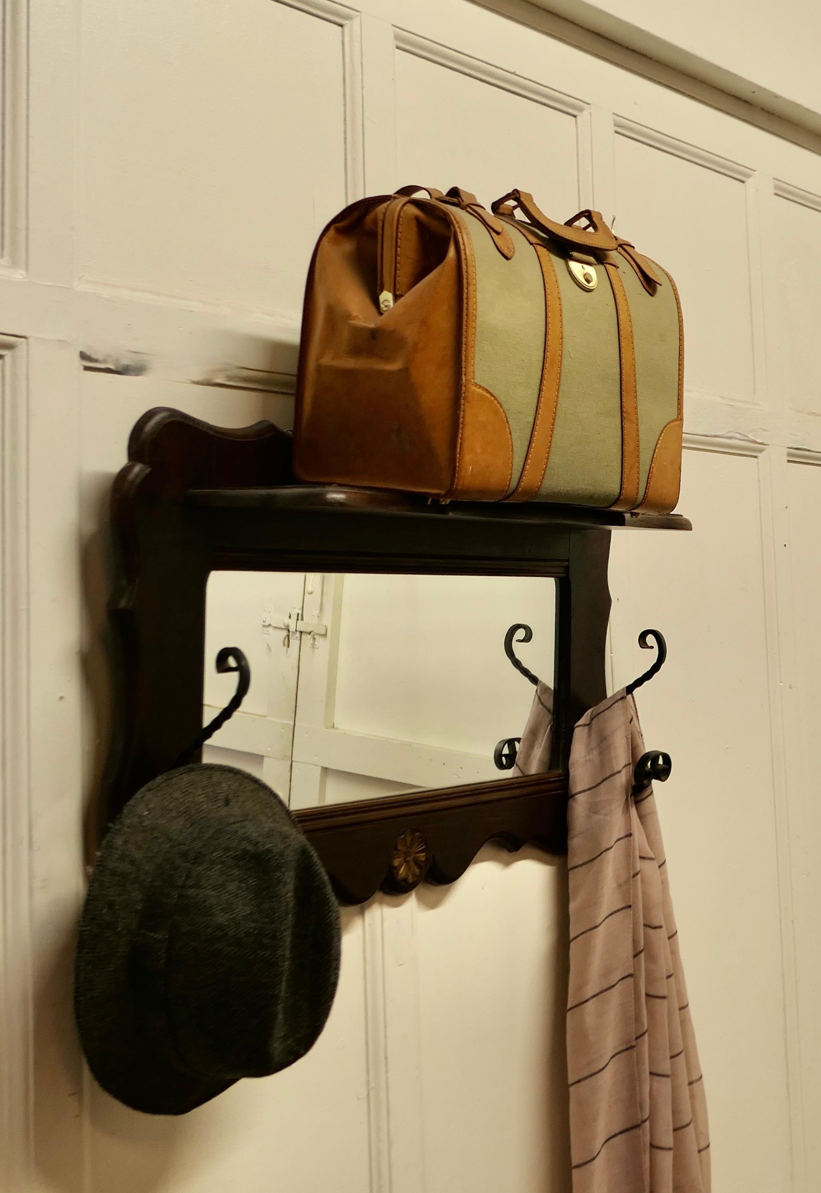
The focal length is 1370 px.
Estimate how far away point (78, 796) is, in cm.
125.2
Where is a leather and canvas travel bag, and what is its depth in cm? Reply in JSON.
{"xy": [487, 358], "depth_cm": 125.1}
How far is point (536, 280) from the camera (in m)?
1.306
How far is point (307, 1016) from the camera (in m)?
1.204
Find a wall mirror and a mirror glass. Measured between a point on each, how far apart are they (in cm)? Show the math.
Wall mirror: at (352, 647), depth ~ 140.1 cm
Mirror glass: at (372, 679), depth ~ 143.1 cm
Gap in the image plane ~ 4.0 cm
Depth gap = 143.1 - 140.1 = 3.0 cm
Total distance = sqrt(gap in the image plane**2 + depth gap**2) = sqrt(4.0**2 + 3.0**2) = 5.0 cm
